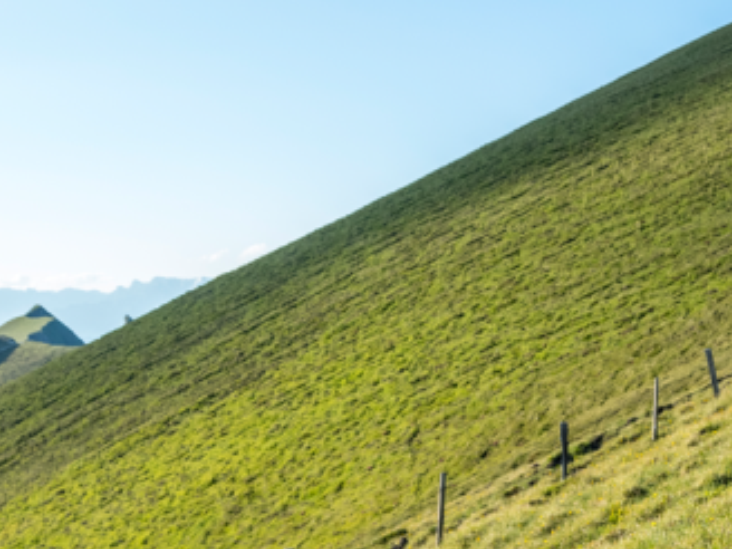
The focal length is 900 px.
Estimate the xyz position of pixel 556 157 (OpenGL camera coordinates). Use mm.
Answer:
(16604, 10033, -76227)

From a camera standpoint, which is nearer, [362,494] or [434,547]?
[434,547]

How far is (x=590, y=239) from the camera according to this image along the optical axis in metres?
55.1

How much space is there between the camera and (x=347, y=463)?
3962 cm

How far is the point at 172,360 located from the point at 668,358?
4183 cm

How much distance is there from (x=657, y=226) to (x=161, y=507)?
31.0 metres

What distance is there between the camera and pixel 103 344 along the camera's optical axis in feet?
263

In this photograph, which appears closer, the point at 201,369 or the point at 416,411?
the point at 416,411

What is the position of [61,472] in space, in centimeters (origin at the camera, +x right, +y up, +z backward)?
(-1610, -1127, -5590)

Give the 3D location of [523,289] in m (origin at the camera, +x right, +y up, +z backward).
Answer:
(9.33, -0.87, -51.84)

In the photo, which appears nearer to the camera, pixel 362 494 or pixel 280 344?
pixel 362 494

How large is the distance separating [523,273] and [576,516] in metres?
39.0

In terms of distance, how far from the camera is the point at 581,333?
42143mm

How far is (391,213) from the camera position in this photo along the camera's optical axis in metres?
80.8

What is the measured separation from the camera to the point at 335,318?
202 ft

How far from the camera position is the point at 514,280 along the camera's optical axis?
53.9 m

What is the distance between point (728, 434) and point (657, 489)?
107 inches

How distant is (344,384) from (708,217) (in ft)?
75.8

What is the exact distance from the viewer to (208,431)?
52.0 metres

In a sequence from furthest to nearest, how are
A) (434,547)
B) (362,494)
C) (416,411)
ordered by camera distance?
(416,411) > (362,494) > (434,547)

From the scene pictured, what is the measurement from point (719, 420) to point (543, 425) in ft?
48.3

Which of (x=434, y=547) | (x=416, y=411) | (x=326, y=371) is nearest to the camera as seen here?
(x=434, y=547)

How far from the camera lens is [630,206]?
57.8m
